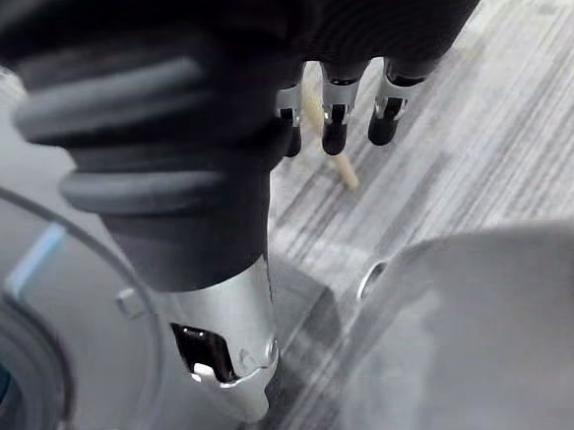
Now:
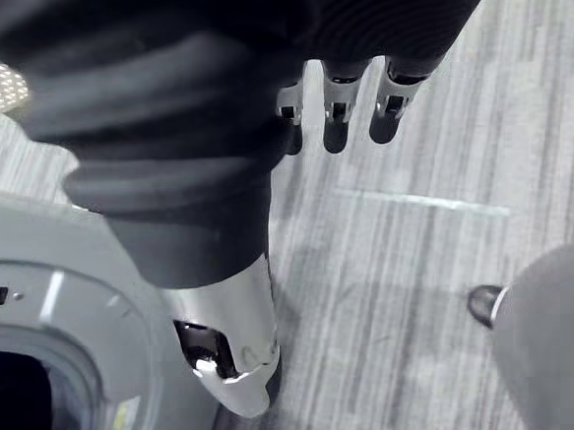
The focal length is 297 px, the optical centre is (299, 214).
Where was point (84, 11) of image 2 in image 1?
on the gripper
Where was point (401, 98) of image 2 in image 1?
on the gripper
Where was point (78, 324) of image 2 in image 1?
[62, 305]
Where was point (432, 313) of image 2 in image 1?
out of view
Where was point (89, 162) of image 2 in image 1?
on the gripper
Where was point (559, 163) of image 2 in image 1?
out of view
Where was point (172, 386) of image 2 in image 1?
[171, 426]
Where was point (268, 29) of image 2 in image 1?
on the gripper
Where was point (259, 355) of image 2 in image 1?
on the gripper
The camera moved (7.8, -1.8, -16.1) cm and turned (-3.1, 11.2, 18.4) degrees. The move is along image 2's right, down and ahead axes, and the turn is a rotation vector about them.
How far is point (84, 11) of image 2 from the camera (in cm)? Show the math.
Match in image 1: it moves with the camera, so can't triangulate
Depth ≈ 3.7 cm
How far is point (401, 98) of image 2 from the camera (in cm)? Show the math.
Match in image 1: it moves with the camera, so can't triangulate
Depth ≈ 13.4 cm
